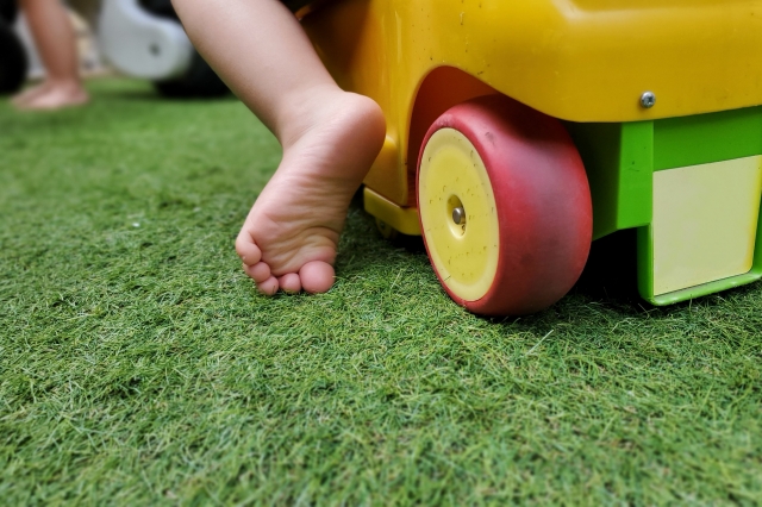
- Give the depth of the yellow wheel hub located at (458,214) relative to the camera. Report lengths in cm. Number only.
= 61.6
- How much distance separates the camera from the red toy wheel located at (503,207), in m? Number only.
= 0.557
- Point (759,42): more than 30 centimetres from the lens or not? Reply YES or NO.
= YES.
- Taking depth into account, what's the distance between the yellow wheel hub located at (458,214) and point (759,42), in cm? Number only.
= 21.3
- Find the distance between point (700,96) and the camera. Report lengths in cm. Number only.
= 55.9
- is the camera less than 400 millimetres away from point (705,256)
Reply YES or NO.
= NO.
